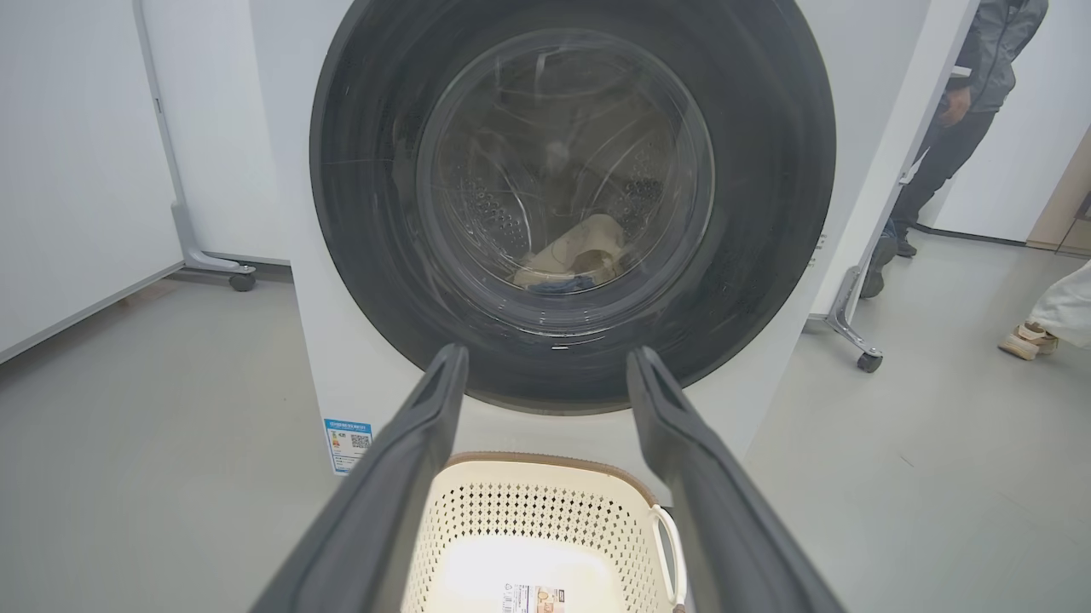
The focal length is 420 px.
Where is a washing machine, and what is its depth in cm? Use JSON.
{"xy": [555, 158], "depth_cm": 45.6}
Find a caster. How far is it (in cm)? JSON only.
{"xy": [869, 363], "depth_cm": 109.7}
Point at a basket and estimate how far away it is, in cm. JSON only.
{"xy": [539, 543], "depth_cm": 57.0}
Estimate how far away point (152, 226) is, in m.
0.999
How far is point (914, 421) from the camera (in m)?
0.919
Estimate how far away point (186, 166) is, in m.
1.019
